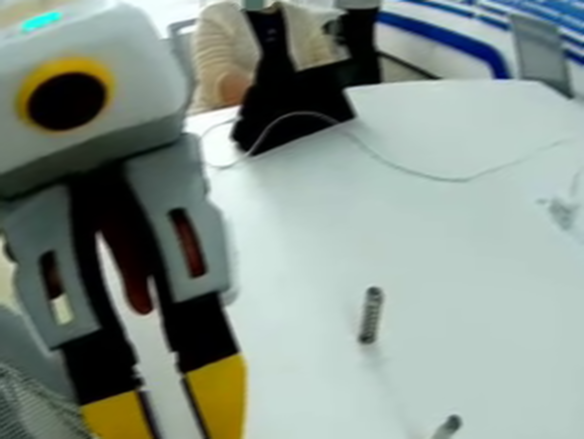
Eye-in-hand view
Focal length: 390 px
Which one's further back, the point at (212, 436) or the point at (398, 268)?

The point at (398, 268) sits farther back.

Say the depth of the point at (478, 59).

It's 97.3 in away.

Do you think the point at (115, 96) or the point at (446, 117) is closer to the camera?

The point at (115, 96) is nearer the lens.

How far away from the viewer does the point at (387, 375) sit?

The camera is 11.4 in from the point at (387, 375).

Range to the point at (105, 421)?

Close to 4.0 in.

